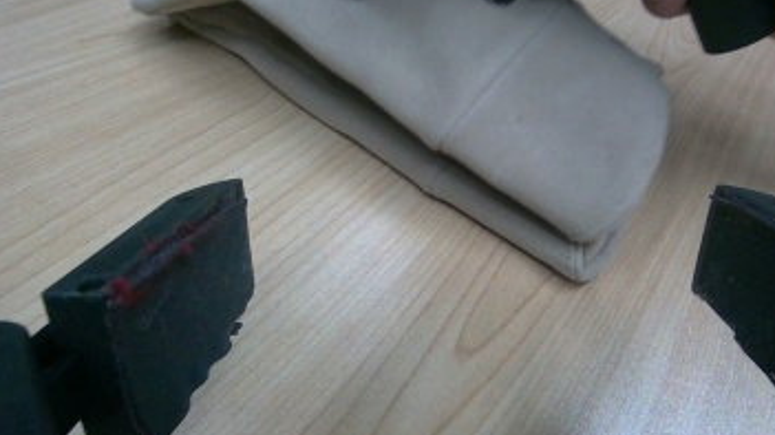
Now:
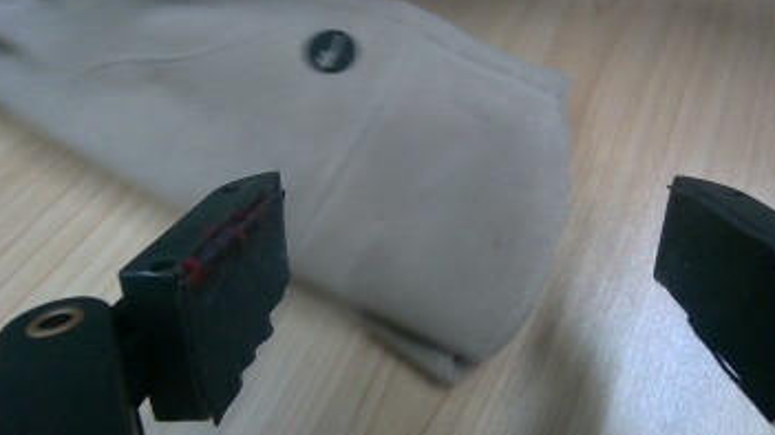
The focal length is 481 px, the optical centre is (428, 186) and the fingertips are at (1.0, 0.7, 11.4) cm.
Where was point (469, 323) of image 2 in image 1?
[582, 208]
